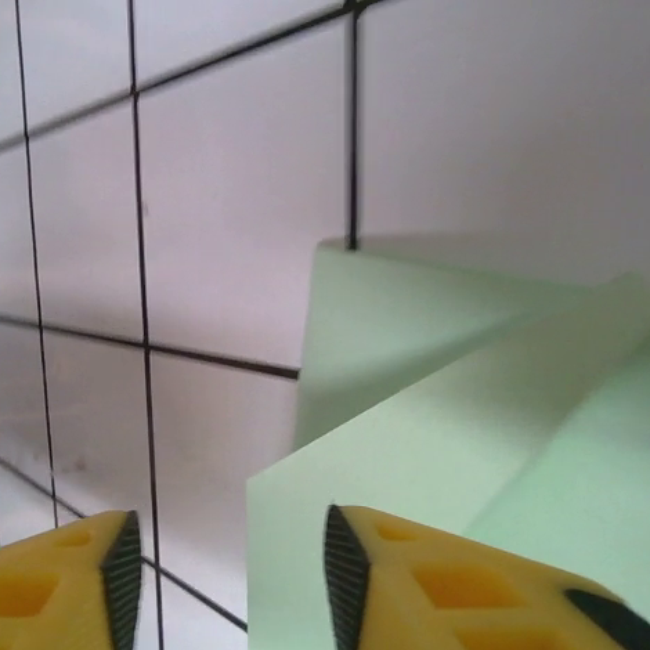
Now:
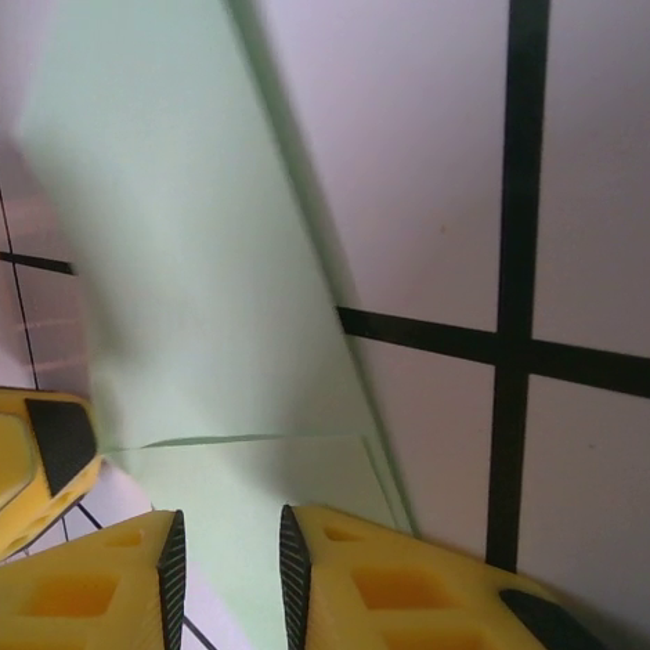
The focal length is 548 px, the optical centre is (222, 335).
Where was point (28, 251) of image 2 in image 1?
[60, 322]
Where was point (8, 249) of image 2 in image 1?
[38, 320]
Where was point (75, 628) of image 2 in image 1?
on the gripper
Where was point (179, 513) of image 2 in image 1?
on the gripper
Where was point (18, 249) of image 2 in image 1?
[49, 321]
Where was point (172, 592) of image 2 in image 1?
on the gripper
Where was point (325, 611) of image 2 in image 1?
on the gripper
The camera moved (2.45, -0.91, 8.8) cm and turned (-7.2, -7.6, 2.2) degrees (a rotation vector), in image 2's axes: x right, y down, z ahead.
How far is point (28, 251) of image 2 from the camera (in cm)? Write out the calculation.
Match in image 1: (60, 322)
Lens distortion: small
Corrected for the turn = (60, 322) rotated by (7.2, 7.6, -2.2) degrees = (134, 259)
Shift in x = 134 − 28 = 106 px
Pixels from centre = 134 − 222 = -88 px
Depth = (focal length × move right − pixels from centre × move ahead) / shift = (548 × 2.45 − (-88) × 8.8) / 106 = (1342.6 − (-774.4)) / 106 = 2117 / 106 = 20.0 cm
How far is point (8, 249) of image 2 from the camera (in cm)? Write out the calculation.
Match in image 1: (38, 320)
Lens distortion: small
Corrected for the turn = (38, 320) rotated by (7.2, 7.6, -2.2) degrees = (113, 258)
Shift in x = 113 − 8 = 105 px
Pixels from centre = 113 − 222 = -109 px
Depth = (focal length × move right − pixels from centre × move ahead) / shift = (548 × 2.45 − (-109) × 8.8) / 105 = (1342.6 − (-959.2)) / 105 = 2301.8 / 105 = 21.9 cm
